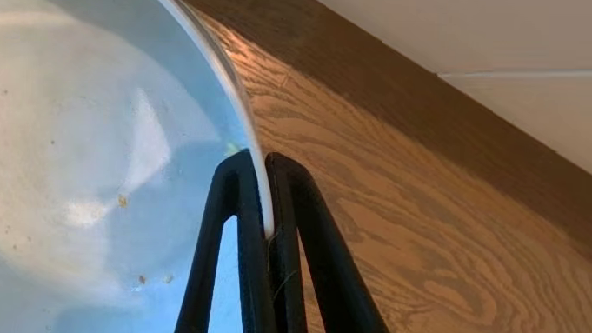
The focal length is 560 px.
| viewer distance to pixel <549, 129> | 53 cm. |
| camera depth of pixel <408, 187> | 68 cm. |
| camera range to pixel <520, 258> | 73 cm. |
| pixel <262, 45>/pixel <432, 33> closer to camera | Pixel <432, 33>. |
